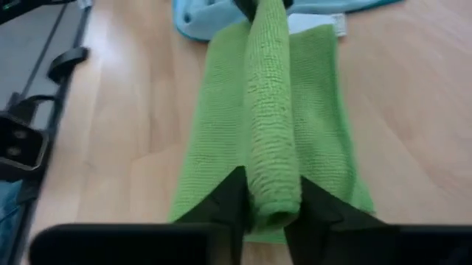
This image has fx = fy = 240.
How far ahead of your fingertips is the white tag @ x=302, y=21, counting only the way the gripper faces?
14.7 cm
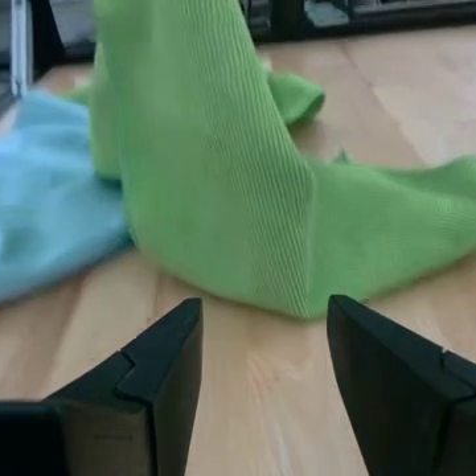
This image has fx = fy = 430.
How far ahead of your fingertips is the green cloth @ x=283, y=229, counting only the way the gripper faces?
9.4 cm
